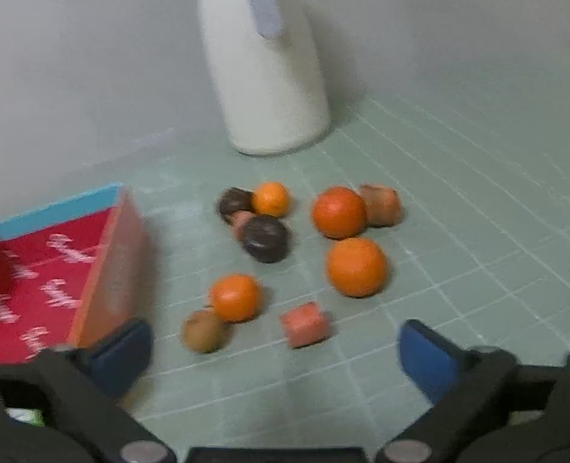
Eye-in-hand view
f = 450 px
What's the distance from my viewpoint to the spot at (506, 227)? [cm] Answer: roughly 30.0cm
What distance separates the brown round fruit at (204, 331) from the camera? [cm] Answer: roughly 25.8cm
Estimate the camera's range to the pink-red chunk at (305, 324). [cm] Answer: roughly 24.4cm
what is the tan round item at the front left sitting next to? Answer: It is next to an orange round item.
Tell me how far into the scene the box at (48, 285) sits, measured from the camera. [cm] Answer: roughly 37.0cm
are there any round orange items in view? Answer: yes, several
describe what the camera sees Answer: Small orange, brown and pinkish fruit-like pieces are scattered on a pale green surface with grid lines, with a red box at the left, a tall white object at the back and gripper fingers in the foreground.
